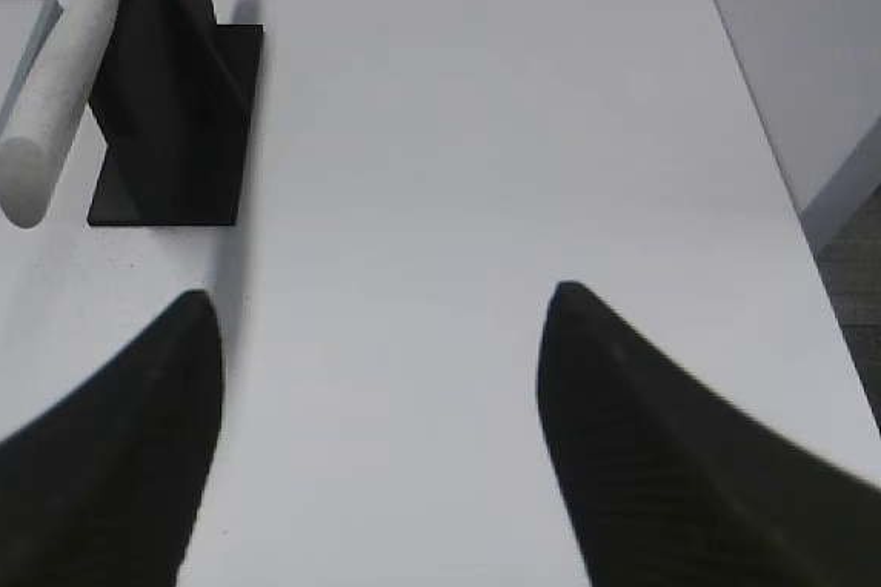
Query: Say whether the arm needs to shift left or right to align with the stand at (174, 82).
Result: left
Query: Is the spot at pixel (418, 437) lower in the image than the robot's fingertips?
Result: yes
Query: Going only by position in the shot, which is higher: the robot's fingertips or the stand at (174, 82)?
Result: the stand at (174, 82)
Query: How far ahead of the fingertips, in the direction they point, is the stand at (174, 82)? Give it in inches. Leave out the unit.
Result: 11
